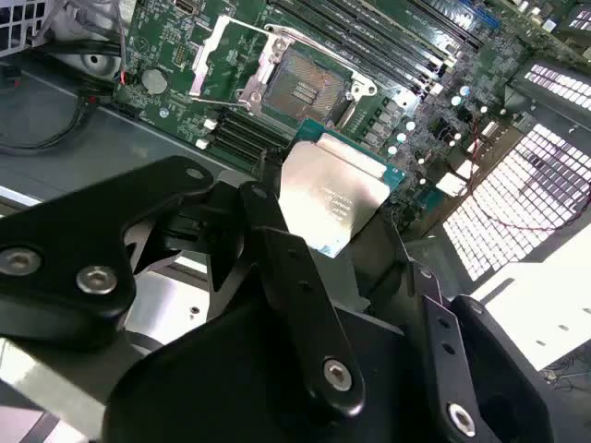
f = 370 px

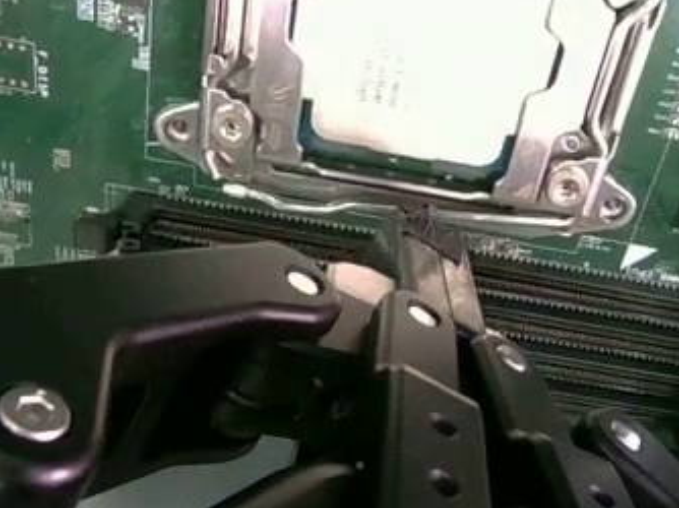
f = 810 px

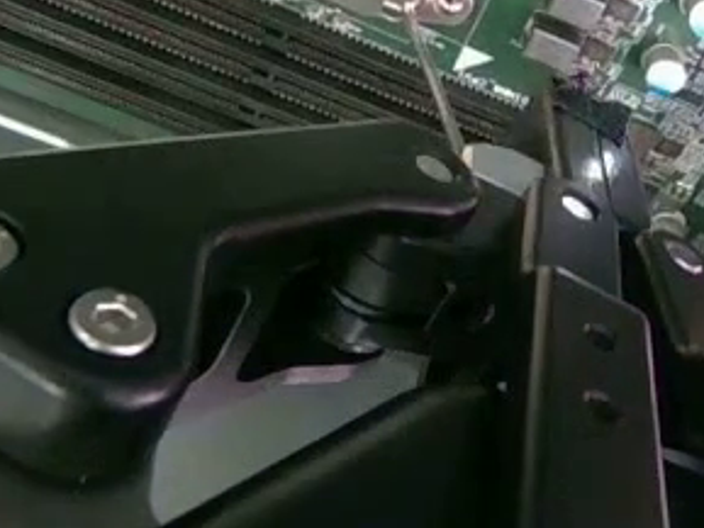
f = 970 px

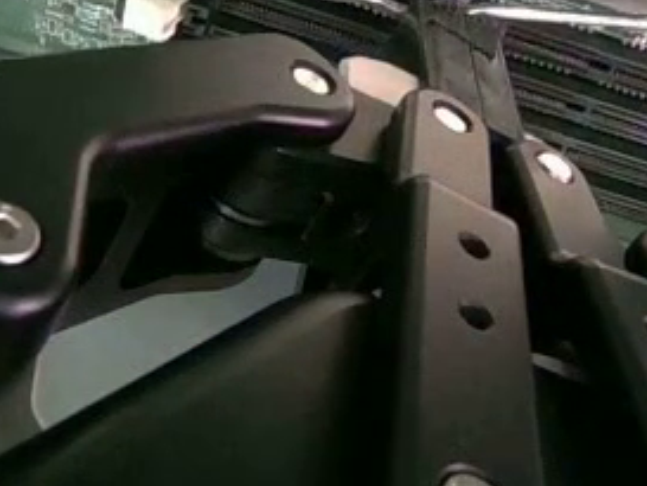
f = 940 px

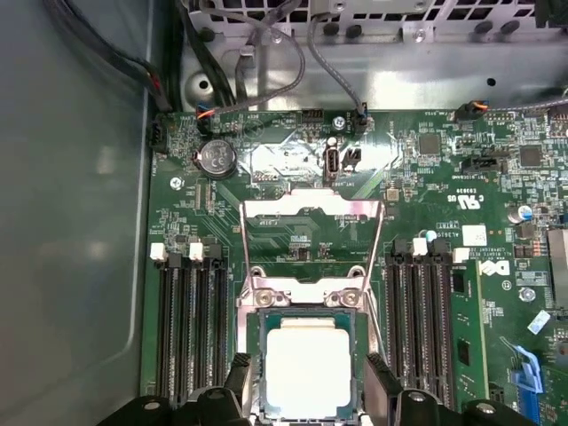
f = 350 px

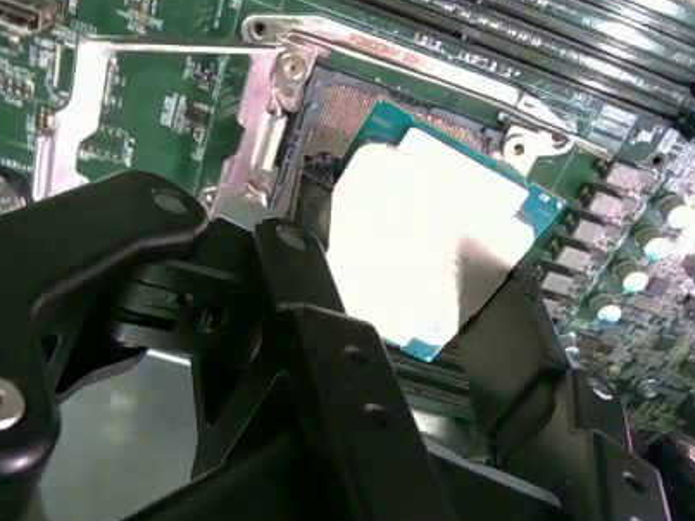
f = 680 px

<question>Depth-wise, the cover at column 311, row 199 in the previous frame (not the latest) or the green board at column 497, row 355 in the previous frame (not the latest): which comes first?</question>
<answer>Checking the cover at column 311, row 199 in the previous frame (not the latest) against the green board at column 497, row 355 in the previous frame (not the latest), the one with less depth is the cover.</answer>
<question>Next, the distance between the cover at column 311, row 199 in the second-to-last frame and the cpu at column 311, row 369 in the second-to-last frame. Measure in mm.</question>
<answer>distance from the cover at column 311, row 199 in the second-to-last frame to the cpu at column 311, row 369 in the second-to-last frame is roughly 91 mm</answer>
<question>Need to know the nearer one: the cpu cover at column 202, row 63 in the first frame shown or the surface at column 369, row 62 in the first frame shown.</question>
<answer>Between the cpu cover at column 202, row 63 in the first frame shown and the surface at column 369, row 62 in the first frame shown, the one more in the foreground is the cpu cover at column 202, row 63 in the first frame shown.</answer>
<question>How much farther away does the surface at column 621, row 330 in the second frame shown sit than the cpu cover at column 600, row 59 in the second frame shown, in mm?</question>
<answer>Relative to the cpu cover at column 600, row 59 in the second frame shown, the surface at column 621, row 330 in the second frame shown is further back by 31 mm.</answer>
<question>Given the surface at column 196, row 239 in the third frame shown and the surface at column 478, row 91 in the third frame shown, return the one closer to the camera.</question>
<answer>For the surface at column 196, row 239 in the third frame shown versus the surface at column 478, row 91 in the third frame shown, closer to the camera is the surface at column 196, row 239 in the third frame shown.</answer>
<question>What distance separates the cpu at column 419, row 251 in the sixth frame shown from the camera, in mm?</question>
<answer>The cpu at column 419, row 251 in the sixth frame shown has a depth from the camera of 147 mm.</answer>
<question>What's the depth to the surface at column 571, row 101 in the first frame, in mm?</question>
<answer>The photo places the surface at column 571, row 101 in the first frame at a depth of 241 mm.</answer>
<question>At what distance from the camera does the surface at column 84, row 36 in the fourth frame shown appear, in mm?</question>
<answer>Seen from the camera, the surface at column 84, row 36 in the fourth frame shown lies at a depth of 182 mm.</answer>
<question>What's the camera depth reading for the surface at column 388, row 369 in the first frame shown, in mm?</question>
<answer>From the lens, the surface at column 388, row 369 in the first frame shown is about 79 mm away.</answer>
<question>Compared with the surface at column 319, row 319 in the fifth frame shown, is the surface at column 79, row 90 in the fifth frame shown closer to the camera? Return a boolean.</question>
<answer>True</answer>
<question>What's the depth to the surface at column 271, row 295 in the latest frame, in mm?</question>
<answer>The estimated depth of the surface at column 271, row 295 in the latest frame from the camera is 97 mm.</answer>
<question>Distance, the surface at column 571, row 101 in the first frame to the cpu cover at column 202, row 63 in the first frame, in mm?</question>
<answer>Between the surface at column 571, row 101 in the first frame and the cpu cover at column 202, row 63 in the first frame, the distance is 247 mm.</answer>
